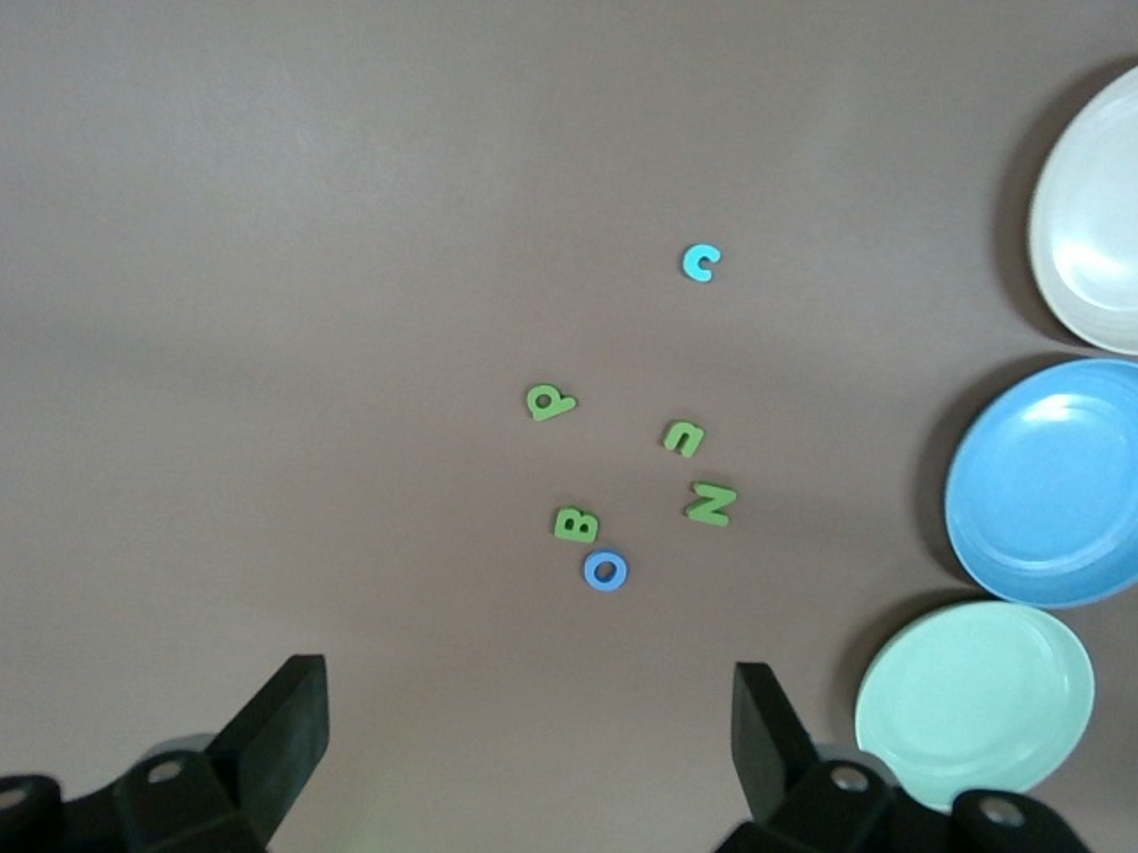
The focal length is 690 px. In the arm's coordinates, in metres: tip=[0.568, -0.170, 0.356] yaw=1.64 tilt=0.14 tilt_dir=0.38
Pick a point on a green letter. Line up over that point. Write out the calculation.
Green letter: at (575, 525)
Going straight down, the gripper lands at: (539, 413)
Error right in the image ≈ 0.025 m
Error up in the image ≈ -0.088 m
Image right, in the arm's axes = (cos(yaw), sin(yaw)) = (cos(1.64), sin(1.64)) = (-0.069, 0.998)
Image up, in the arm's axes = (-sin(yaw), cos(yaw)) = (-0.998, -0.069)
Move = error right × image right + error up × image up = 0.025 × (-0.069, 0.998) + (-0.088) × (-0.998, -0.069) = (0.086, 0.031) m
Target = tip + move = (0.568, -0.170) + (0.086, 0.031) = (0.654, -0.139) m
Distance to move = √(0.086² + 0.031²) = 0.091 m
Lined up before moving (within 0.02 m)? 0.091 ≥ 0.02, so no
